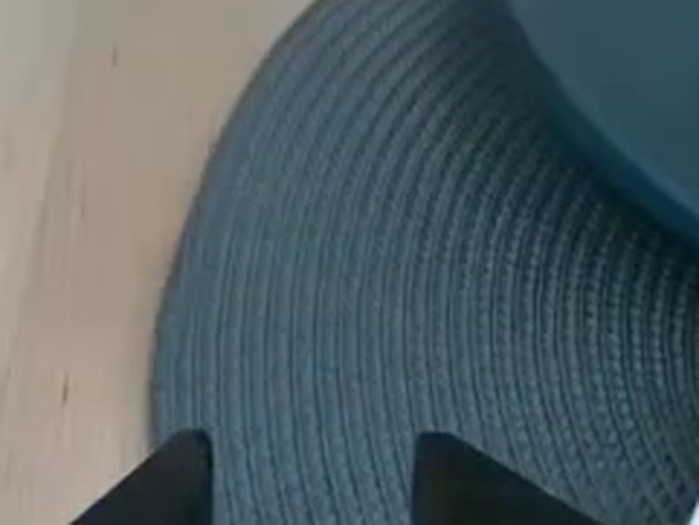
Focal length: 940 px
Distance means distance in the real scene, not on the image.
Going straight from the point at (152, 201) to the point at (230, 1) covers 2.7 inches.
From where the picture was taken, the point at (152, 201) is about 8.5 inches away.
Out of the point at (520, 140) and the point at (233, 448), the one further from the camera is the point at (520, 140).
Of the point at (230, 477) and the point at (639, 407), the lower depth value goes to the point at (230, 477).
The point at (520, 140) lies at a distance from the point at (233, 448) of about 4.5 inches.
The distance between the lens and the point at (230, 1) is 10.1 inches.
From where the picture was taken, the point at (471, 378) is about 8.4 inches away.
